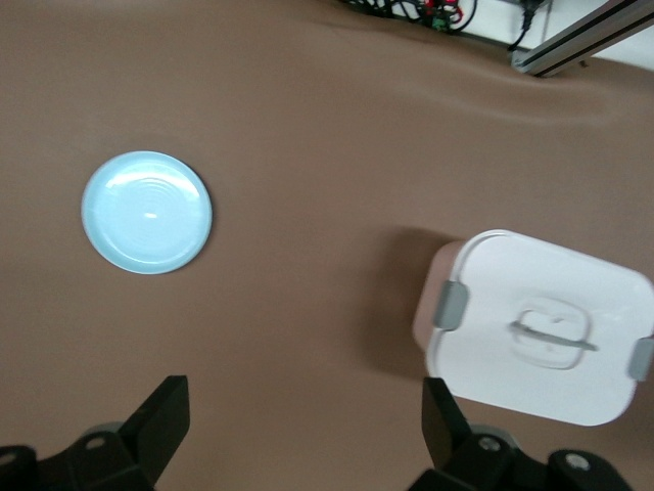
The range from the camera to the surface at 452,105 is 0.66 m.
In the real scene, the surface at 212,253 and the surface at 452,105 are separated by 0.47 m, point to point.
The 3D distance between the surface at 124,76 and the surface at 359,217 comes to 0.42 m.
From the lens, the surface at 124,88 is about 0.59 m away.
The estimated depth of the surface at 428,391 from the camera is 0.14 m.
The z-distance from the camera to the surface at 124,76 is 0.59 m.
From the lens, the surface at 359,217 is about 0.66 m away.
